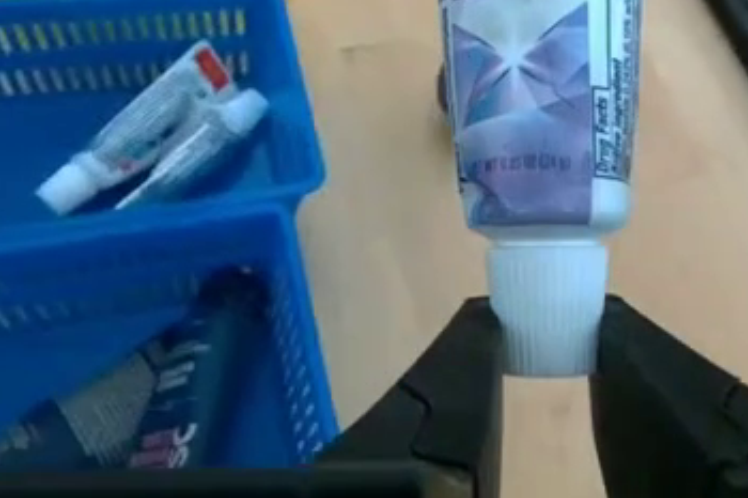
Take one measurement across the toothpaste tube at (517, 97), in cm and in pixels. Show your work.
Real size ~ 2.6 cm
Endpoints: (447, 97), (635, 97)
Size in pixels = 635 - 447 = 188 px
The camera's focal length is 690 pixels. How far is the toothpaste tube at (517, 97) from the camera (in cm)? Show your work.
Distance from the camera = focal length * real size / size in pixels = 690 * 2.6 / 188 = 9.5 cm
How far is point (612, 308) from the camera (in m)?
0.100
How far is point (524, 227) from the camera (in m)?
0.093
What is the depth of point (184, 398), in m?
0.239
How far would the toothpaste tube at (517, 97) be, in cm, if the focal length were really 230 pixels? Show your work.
Distance from the camera = focal length * real size / size in pixels = 230 * 2.6 / 188 = 3.2 cm
